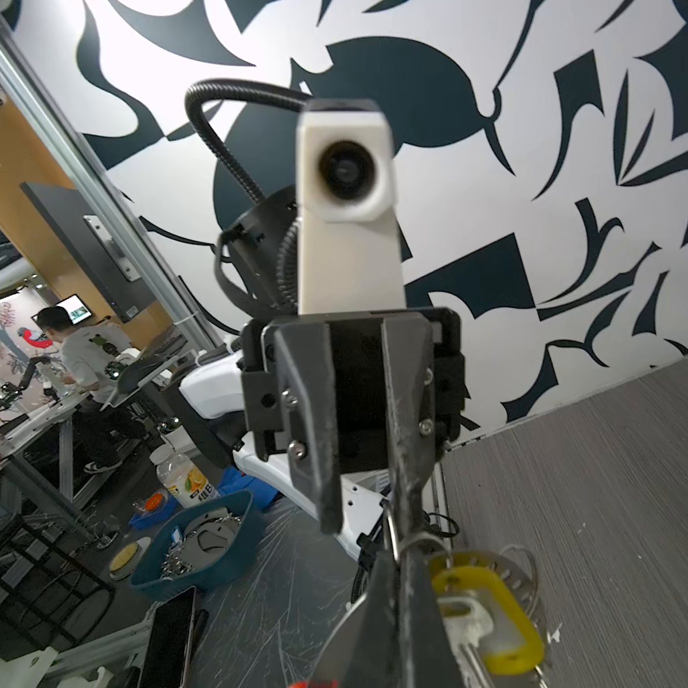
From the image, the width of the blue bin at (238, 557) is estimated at 25.9 cm.
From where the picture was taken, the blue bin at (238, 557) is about 68.4 cm away.
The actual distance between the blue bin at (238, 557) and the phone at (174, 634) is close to 12.9 cm.
